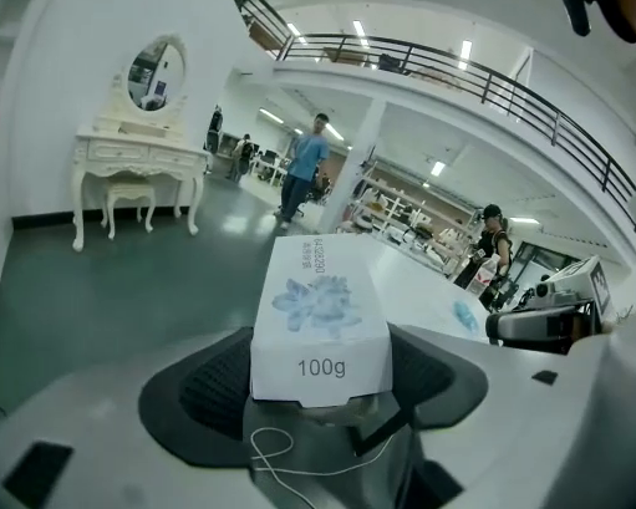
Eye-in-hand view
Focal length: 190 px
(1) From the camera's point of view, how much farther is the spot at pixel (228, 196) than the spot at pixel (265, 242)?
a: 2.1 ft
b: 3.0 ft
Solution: b: 3.0 ft
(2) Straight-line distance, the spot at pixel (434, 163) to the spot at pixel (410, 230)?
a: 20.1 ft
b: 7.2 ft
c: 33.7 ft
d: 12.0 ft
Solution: b: 7.2 ft
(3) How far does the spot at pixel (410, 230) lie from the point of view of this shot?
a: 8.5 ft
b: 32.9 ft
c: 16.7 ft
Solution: a: 8.5 ft
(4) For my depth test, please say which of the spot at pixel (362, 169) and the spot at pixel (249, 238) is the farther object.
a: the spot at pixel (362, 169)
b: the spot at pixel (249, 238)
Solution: a: the spot at pixel (362, 169)
